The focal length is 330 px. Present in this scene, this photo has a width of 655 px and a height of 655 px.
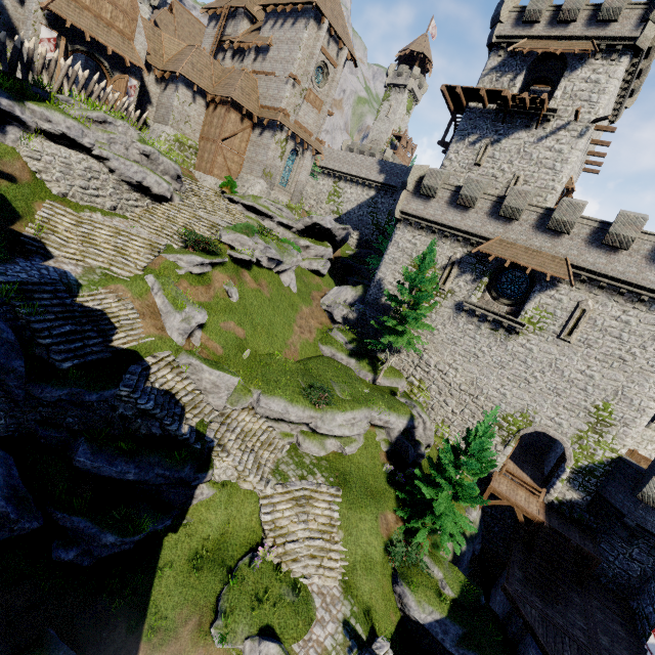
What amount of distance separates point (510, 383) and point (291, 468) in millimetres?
15800

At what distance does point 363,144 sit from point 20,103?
191 feet

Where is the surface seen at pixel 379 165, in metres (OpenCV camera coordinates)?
(6.50, -20.42, 41.22)

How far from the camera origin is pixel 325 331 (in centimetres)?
2741

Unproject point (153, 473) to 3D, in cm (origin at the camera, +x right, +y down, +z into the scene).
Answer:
(-664, 555, 1245)

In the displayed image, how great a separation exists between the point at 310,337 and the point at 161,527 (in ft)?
51.5

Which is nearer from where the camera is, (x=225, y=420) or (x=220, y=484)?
(x=220, y=484)

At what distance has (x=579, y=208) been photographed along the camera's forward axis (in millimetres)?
19578

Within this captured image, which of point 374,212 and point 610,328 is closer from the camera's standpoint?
point 610,328

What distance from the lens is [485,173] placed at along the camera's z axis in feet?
92.1

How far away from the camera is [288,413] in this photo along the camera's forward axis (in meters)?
18.0

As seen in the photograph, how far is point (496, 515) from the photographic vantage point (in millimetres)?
22141

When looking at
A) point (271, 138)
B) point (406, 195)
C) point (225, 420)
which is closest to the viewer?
point (225, 420)

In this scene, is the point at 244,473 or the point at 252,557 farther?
the point at 244,473

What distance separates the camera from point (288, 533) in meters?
14.7

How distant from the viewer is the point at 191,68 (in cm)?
2755

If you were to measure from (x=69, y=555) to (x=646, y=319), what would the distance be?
95.3ft

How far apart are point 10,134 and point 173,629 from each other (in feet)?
72.8

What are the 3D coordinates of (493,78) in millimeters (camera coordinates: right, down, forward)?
(14036, -21033, 27641)

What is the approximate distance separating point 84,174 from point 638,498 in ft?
116

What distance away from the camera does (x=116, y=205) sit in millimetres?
20250

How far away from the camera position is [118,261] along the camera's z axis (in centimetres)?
1681

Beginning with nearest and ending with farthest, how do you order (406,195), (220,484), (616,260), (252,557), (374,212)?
(252,557)
(220,484)
(616,260)
(406,195)
(374,212)
